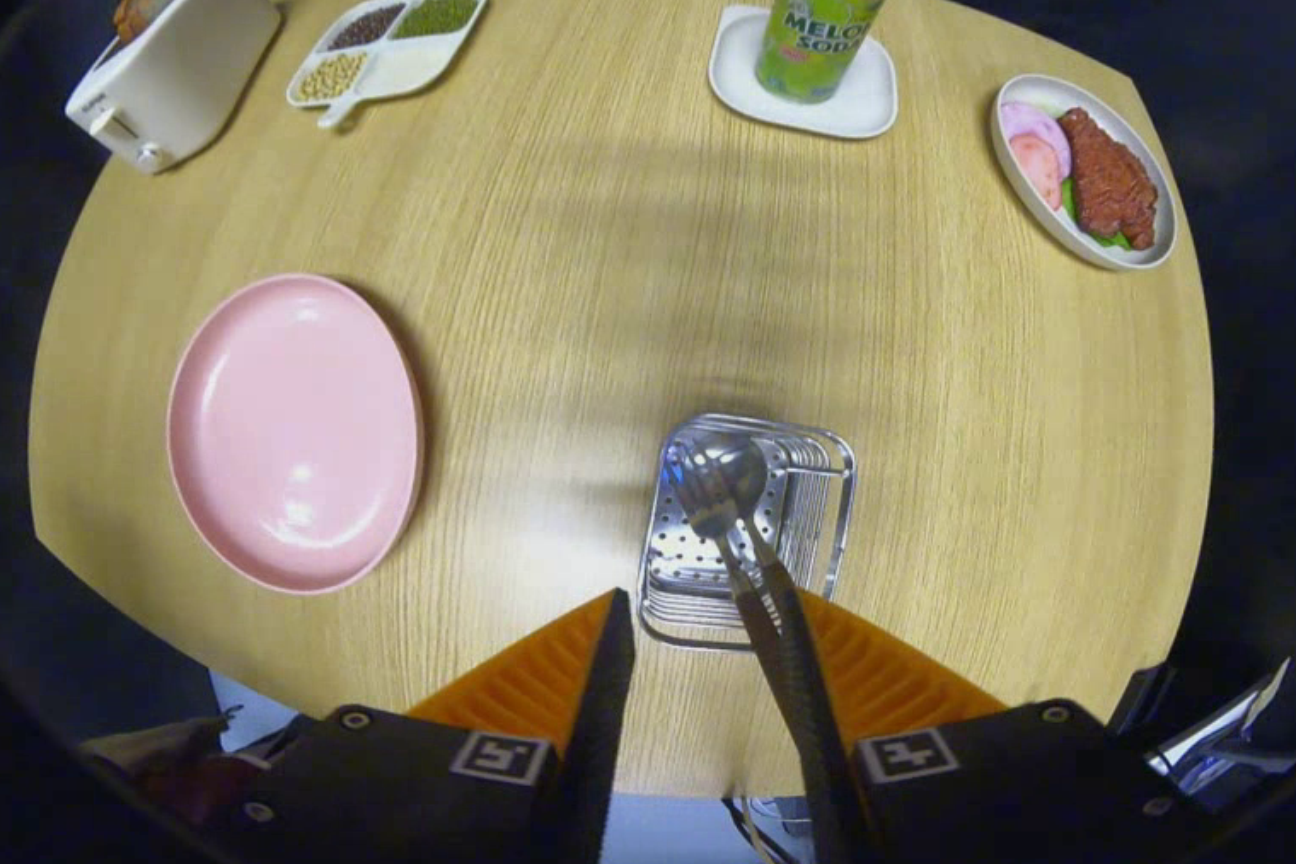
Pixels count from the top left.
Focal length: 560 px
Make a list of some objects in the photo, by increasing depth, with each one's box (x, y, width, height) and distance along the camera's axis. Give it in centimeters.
pink oval plate: [167, 273, 254, 320]; 26.3 cm
white divided dish: [708, 5, 189, 135]; 33.7 cm
white oval food bowl: [989, 75, 189, 194]; 34.4 cm

